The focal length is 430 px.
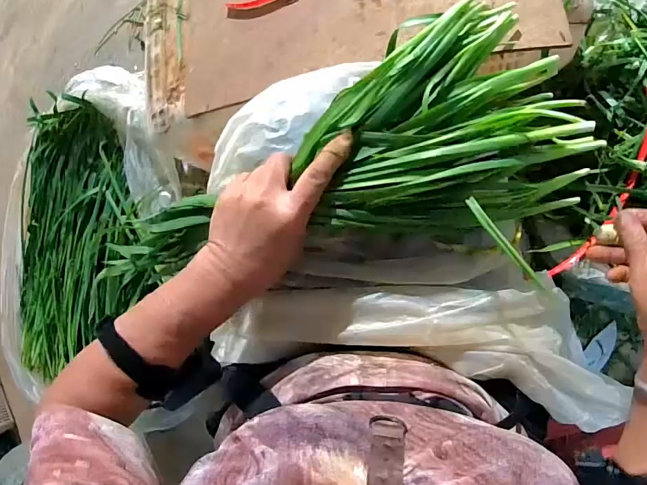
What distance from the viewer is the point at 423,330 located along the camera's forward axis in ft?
1.131

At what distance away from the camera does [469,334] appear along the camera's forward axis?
34.3 cm

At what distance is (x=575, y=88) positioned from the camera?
475 mm

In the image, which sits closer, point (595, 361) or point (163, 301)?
point (163, 301)

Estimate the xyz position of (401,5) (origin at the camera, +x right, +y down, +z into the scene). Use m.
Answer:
(0.074, -0.259, 0.407)

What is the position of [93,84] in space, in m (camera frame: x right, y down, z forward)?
(-0.429, -0.260, 0.641)

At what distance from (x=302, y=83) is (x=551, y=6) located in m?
0.280

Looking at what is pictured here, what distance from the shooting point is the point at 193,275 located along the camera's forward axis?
0.326 m

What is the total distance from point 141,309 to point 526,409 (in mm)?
359

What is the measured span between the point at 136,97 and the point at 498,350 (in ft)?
1.997

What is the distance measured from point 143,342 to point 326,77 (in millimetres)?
299

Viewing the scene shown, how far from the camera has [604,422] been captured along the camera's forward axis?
1.086 ft

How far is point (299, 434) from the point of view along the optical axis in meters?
0.239

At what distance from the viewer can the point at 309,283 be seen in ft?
1.304

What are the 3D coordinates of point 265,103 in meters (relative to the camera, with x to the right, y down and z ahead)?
(-0.062, -0.135, 0.405)

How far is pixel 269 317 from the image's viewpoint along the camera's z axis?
1.306 ft

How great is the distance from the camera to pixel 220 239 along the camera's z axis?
13.18 inches

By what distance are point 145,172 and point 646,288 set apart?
689mm

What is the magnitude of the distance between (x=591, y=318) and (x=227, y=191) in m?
0.682
